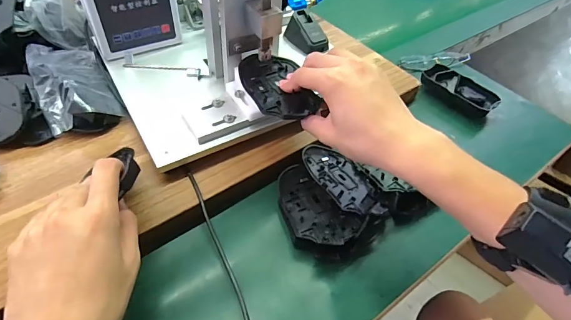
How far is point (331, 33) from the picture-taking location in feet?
2.054

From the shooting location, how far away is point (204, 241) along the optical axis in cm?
37.4

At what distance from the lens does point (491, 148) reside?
0.510 metres

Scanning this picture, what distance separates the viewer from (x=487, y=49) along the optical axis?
1172 millimetres

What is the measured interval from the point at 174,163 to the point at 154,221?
0.062 m

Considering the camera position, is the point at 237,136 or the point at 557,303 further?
the point at 237,136

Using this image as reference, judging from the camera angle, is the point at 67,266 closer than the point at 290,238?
Yes

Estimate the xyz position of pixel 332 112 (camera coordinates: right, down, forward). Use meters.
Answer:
(0.042, -0.043, 0.327)

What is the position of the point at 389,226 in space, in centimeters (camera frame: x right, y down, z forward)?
(11.4, 7.4, 40.5)

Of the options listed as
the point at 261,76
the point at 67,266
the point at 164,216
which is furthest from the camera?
the point at 261,76

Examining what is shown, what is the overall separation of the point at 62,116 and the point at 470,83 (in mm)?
552

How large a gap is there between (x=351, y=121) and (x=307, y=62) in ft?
0.274

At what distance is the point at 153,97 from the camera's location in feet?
1.421

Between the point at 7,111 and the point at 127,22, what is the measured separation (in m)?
0.173

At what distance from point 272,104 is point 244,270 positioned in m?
0.169

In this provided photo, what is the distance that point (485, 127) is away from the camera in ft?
1.747

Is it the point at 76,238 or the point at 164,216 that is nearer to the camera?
the point at 76,238

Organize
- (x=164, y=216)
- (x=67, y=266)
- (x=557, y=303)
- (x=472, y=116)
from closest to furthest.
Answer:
1. (x=67, y=266)
2. (x=557, y=303)
3. (x=164, y=216)
4. (x=472, y=116)

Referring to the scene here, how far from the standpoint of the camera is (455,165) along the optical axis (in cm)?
28.9

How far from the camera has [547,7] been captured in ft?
2.822

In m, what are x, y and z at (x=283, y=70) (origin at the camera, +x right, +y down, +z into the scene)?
(-0.003, -0.103, 0.412)

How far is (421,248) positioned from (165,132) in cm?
30.1

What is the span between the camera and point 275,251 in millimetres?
374
